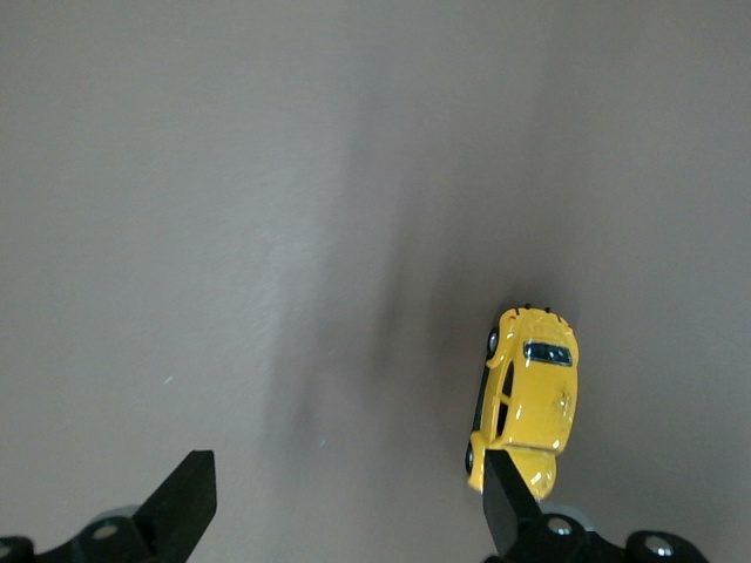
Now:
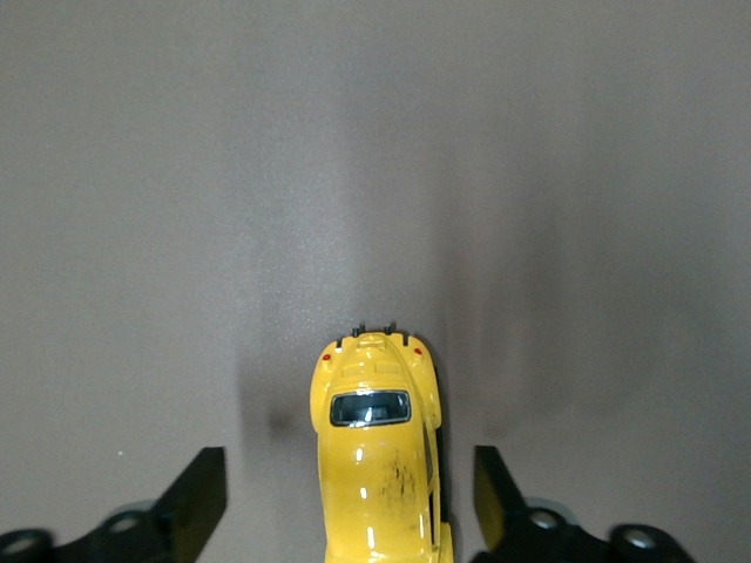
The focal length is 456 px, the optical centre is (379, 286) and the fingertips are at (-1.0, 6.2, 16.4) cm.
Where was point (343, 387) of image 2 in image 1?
[532, 337]
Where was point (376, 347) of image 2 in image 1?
[545, 318]
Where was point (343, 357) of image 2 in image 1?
[523, 319]
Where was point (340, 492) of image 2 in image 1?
[527, 399]
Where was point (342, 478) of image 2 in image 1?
[530, 391]
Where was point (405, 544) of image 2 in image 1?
[556, 438]
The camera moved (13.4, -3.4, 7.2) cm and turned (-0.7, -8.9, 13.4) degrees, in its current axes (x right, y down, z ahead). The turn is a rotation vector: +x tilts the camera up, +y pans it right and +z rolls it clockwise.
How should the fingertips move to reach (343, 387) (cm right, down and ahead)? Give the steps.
Match in image 1: (532, 337)
Lens distortion: small
Without the rotation = (532, 337) rotated by (0.7, 8.9, -13.4) degrees = (623, 287)
Shift in x = 623 − 343 = 280 px
Pixels from centre = 623 − 379 = 244 px
Depth = (focal length × move right − pixels from centre × move ahead) / shift = (456 × 13.4 − 244 × 7.2) / 280 = (6110.4 − 1756.8) / 280 = 4353.6 / 280 = 15.5 cm
Right of the camera = (x − centre x) × depth / focal length = (343 − 379) × 15.5 / 456 = -1.2 cm
Down from the camera = (y − centre y) × depth / focal length = (387 − 286) × 15.5 / 456 = 3.4 cm
Offset = (right, down, depth) − fingertips = (-1.2, 3.4, 15.5) − (-1.0, 6.2, 16.4) = (-0.2, -2.8, -0.9) cm
Between the fingers? no
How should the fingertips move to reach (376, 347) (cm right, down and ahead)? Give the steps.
Match in image 1: (545, 318)
Lens distortion: small
Without the rotation = (545, 318) rotated by (0.7, 8.9, -13.4) degrees = (633, 264)
Shift in x = 633 − 376 = 257 px
Pixels from centre = 633 − 379 = 254 px
Depth = (focal length × move right − pixels from centre × move ahead) / shift = (456 × 13.4 − 254 × 7.2) / 257 = (6110.4 − 1828.8) / 257 = 4281.6 / 257 = 16.7 cm
Right of the camera = (x − centre x) × depth / focal length = (376 − 379) × 16.7 / 456 = -0.1 cm
Down from the camera = (y − centre y) × depth / focal length = (347 − 286) × 16.7 / 456 = 2.2 cm
Offset = (right, down, depth) − fingertips = (-0.1, 2.2, 16.7) − (-1.0, 6.2, 16.4) = (0.9, -4.0, 0.3) cm
Between the fingers? no
